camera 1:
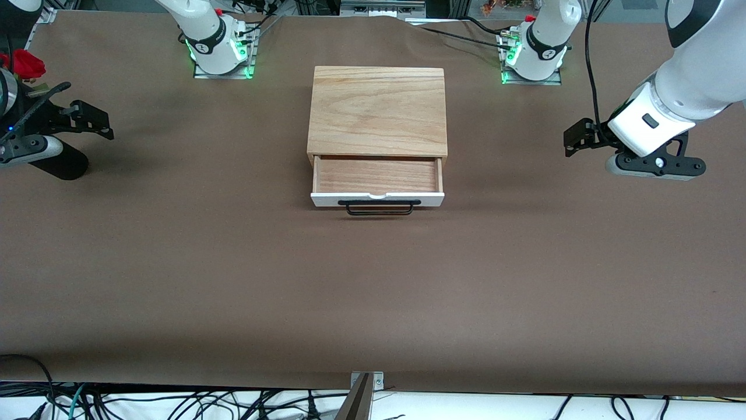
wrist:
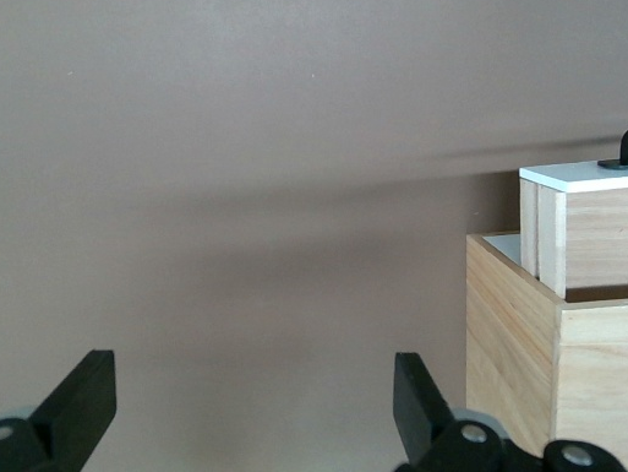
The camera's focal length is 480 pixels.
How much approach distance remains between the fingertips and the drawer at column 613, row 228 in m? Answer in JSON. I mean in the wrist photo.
{"estimate_m": 0.242}

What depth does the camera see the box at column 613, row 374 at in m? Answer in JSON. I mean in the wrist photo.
{"estimate_m": 0.396}

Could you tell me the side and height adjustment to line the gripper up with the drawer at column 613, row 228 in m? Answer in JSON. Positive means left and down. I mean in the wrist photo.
{"left_m": -0.292, "down_m": -0.002}

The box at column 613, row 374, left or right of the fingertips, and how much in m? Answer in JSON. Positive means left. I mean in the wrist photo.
{"left_m": -0.285}

